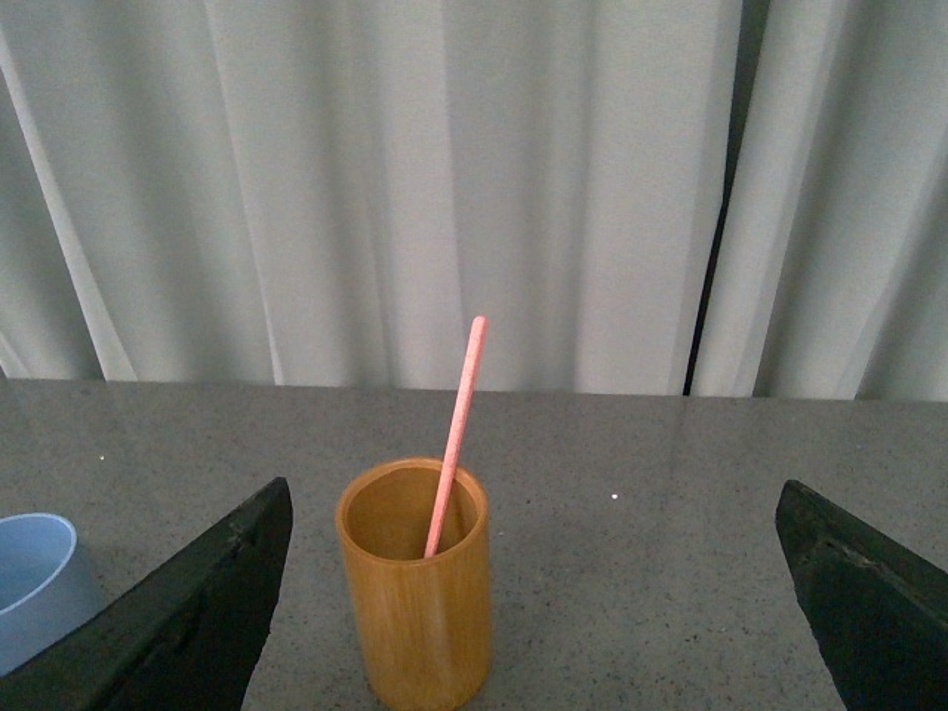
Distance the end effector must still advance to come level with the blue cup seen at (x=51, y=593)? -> 129 millimeters.
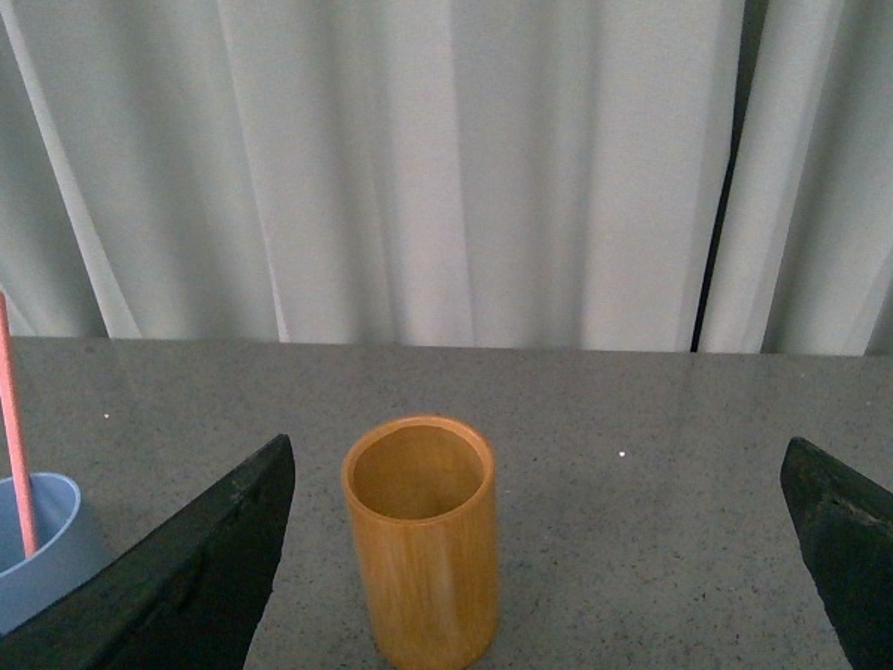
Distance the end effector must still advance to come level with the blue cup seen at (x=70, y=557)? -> 135 millimeters.
